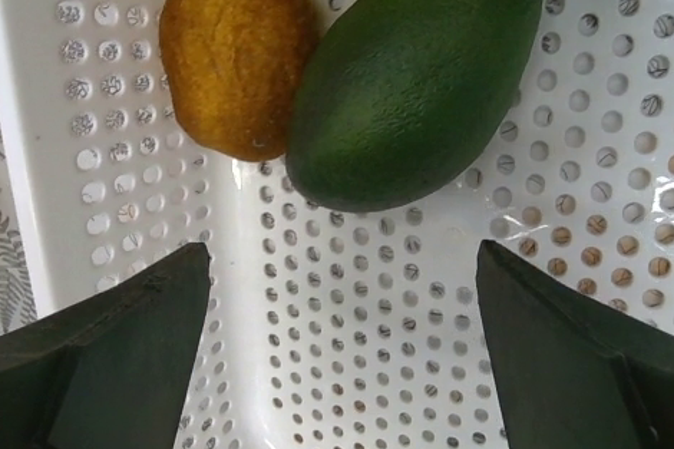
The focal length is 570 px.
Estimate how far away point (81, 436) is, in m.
0.079
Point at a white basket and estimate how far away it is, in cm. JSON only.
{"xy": [641, 171], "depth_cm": 18.1}
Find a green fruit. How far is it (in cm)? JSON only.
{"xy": [409, 85], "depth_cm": 14.5}
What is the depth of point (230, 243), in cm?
24.8
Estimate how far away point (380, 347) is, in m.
0.238
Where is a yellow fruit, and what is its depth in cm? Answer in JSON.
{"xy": [237, 26], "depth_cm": 17.2}
